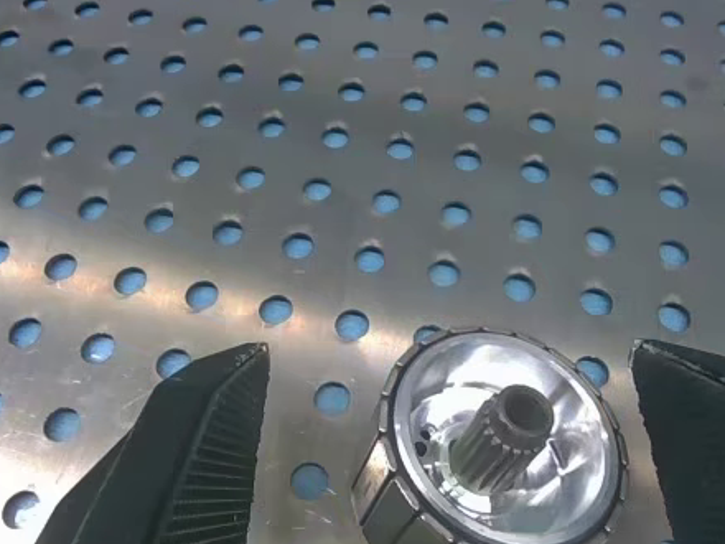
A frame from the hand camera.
[request] From the camera's point of view, is point (336, 375) or point (674, 0) farther away?
[reply] Point (674, 0).
[request] Order point (447, 81) and point (355, 416) by distance to the camera: which is closest?
[reply] Point (355, 416).
[request] Check if point (437, 523) is closer to camera than point (289, 470).
[reply] Yes.
[request] Tell me if point (99, 503) is nearer to the camera than 1 inch.
[reply] No.
[request] Between point (447, 81) and point (355, 416), what's the distance? Roughly is fine.
[reply] Approximately 4 inches.
